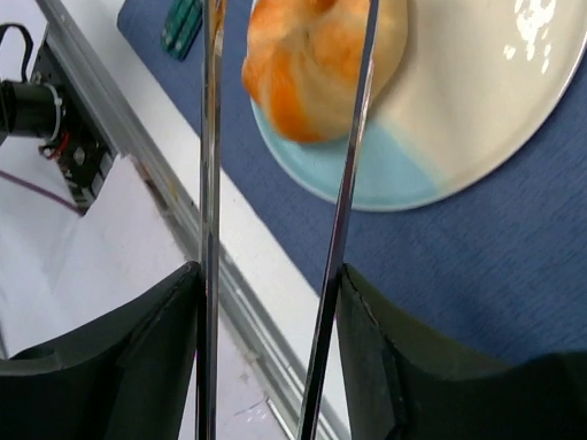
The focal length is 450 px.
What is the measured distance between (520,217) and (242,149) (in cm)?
20.1

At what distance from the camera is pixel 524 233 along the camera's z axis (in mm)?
217

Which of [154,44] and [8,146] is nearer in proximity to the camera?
[154,44]

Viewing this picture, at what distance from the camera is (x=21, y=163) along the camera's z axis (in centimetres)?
64.4

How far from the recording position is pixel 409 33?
0.813ft

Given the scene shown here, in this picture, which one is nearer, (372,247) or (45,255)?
(372,247)

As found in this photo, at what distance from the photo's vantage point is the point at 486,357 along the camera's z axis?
0.074 metres

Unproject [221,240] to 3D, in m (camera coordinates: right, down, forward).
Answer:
(-0.060, 0.017, 0.372)

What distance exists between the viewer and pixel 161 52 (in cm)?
40.4

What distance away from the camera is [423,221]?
0.251 m

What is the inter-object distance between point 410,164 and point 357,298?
6.21 inches

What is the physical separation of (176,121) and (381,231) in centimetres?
22.7

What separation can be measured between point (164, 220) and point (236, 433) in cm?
19.7

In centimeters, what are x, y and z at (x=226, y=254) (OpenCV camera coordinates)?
(-5.5, 2.8, 36.9)

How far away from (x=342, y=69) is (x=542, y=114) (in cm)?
9.6

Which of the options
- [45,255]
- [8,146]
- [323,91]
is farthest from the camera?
[8,146]

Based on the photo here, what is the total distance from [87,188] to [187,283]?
1.472 feet

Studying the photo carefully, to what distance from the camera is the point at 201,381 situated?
0.133 meters

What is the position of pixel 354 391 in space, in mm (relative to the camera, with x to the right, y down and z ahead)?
(14, 40, 106)

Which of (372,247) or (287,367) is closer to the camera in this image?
(372,247)

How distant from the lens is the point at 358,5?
0.225 m

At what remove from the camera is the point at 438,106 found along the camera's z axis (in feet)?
0.786

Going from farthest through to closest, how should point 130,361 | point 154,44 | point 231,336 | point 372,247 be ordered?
point 154,44 → point 231,336 → point 372,247 → point 130,361
